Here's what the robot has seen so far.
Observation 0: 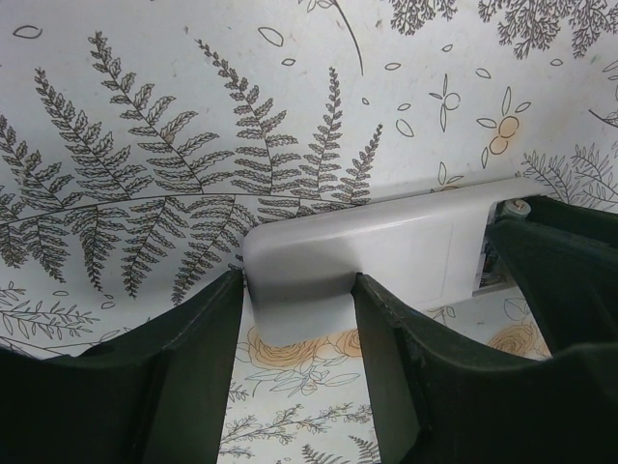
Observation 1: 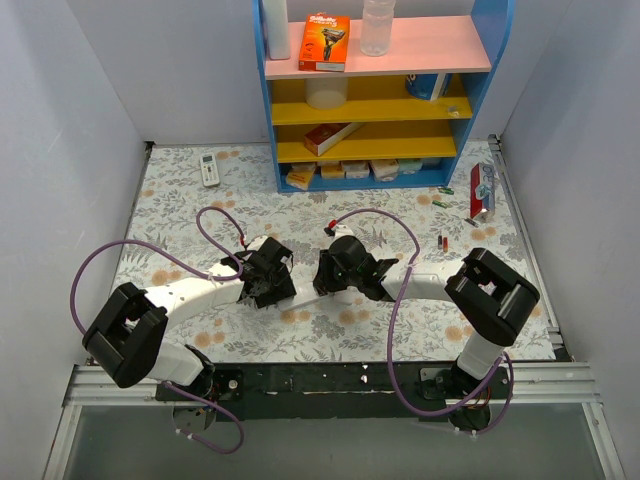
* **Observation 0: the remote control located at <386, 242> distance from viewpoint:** 146 millimeters
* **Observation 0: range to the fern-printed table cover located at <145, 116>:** 120 millimeters
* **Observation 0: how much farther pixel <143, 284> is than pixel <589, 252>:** 22 millimeters
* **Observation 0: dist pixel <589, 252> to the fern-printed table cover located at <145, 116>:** 154 millimeters
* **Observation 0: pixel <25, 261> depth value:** 132 millimeters
